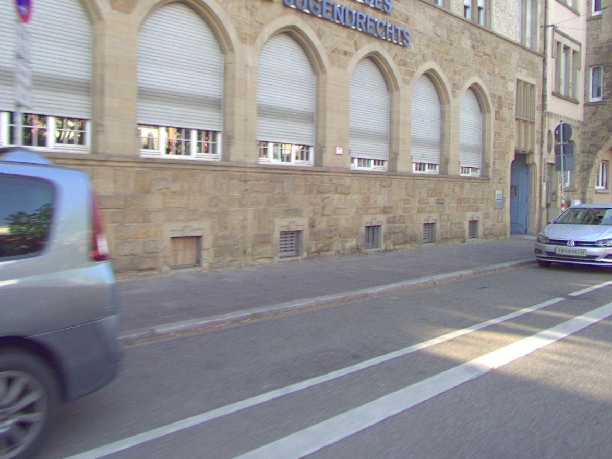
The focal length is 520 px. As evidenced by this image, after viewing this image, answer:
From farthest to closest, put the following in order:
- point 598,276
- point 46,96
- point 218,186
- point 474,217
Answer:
point 474,217 → point 598,276 → point 218,186 → point 46,96

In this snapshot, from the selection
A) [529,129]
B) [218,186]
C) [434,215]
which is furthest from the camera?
[529,129]

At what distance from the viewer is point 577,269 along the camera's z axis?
11752 millimetres

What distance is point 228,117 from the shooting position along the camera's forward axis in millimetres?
9572

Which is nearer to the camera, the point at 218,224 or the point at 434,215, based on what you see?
the point at 218,224

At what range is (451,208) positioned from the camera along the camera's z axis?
15.7 m

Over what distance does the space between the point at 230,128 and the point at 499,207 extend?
11499 mm

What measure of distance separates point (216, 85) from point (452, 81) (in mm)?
8454

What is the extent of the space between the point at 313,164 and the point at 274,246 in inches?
89.0

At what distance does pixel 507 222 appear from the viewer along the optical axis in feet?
60.8

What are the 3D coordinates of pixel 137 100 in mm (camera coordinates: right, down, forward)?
(-2824, -2080, 8309)

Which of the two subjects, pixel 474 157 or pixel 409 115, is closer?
pixel 409 115

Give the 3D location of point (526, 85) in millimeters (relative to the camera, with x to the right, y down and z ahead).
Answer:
(7890, -5050, 19715)

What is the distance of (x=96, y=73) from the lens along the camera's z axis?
760 centimetres

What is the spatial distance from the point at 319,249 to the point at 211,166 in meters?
3.46

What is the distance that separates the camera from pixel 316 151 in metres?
11.6

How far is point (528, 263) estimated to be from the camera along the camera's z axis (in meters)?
12.9

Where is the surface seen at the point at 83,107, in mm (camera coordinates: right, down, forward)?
(-3465, -1816, 7593)

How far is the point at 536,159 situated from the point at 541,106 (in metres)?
1.90

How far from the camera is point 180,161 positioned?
866 centimetres

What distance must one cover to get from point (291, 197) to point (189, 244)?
258 cm

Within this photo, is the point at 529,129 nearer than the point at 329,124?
No

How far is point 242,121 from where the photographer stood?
31.7ft
